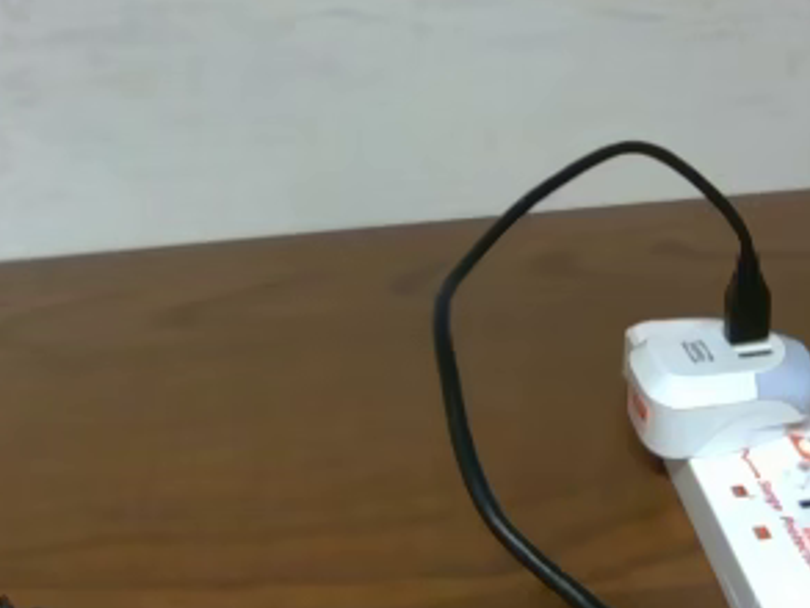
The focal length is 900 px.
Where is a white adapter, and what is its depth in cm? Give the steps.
Position in the image: (714, 391)
Edge pixels: (718, 323), (726, 452)
Size in pixels = sqrt((726 - 718)^2 + (452 - 323)^2) = 129 px
True size ≈ 5.1 cm
Depth = focal length * true size / size in pixels = 900 * 5.1 / 129 = 35.6 cm
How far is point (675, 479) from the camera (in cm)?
36.1
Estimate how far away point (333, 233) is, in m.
0.611
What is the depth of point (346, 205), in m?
0.614
